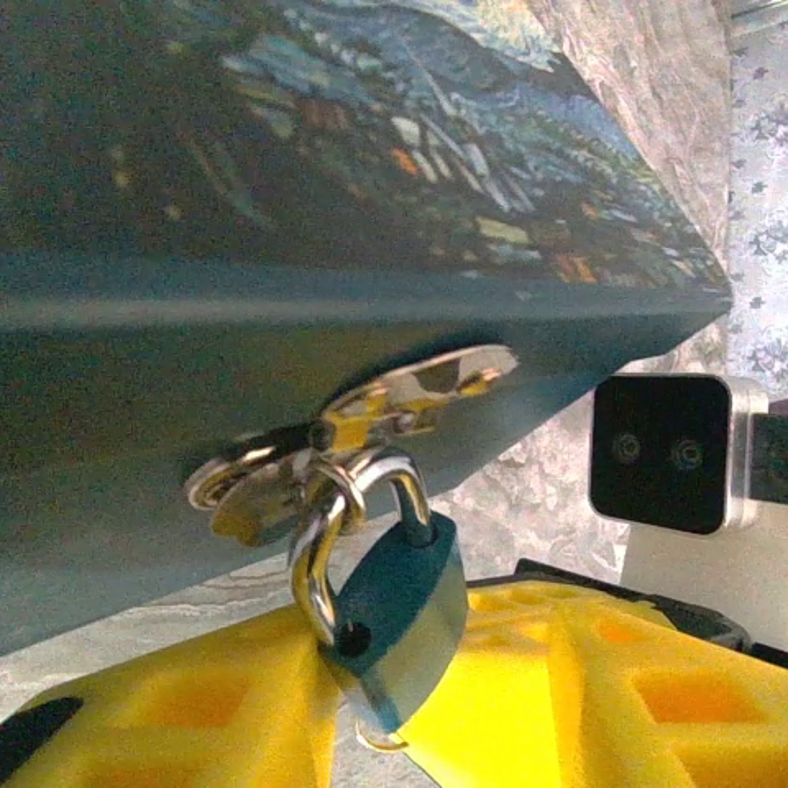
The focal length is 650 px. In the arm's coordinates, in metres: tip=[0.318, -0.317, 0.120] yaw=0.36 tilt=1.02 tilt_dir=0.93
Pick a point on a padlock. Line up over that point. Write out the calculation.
Padlock: at (388, 632)
Spot straight below the gripper: (100, 548)
Offset right in the picture ≈ -0.017 m (as if seen from straight overhead; perspective puts the point's pixel right of the landing spot)
Offset up in the picture ≈ 0.006 m (as if seen from straight overhead; perspective puts the point's pixel below the landing spot)
Picture right, in the arm's axes = (cos(yaw), sin(yaw)) = (cos(0.36), sin(0.36)) = (0.936, 0.352)
Picture up, in the arm's axes = (-sin(yaw), cos(yaw)) = (-0.352, 0.936)
Move = offset right * picture right + offset up * picture up = -0.017 * (0.936, 0.352) + 0.006 * (-0.352, 0.936) = (-0.018, 0.000) m
Goal = tip + move = (0.318, -0.317) + (-0.018, 0.000) = (0.300, -0.317) m
Distance to move = sqrt((-0.018)^2 + 0.000^2) = 0.018 m
Lined up to begin with (within 0.02 m)? 0.018 < 0.02, so yes
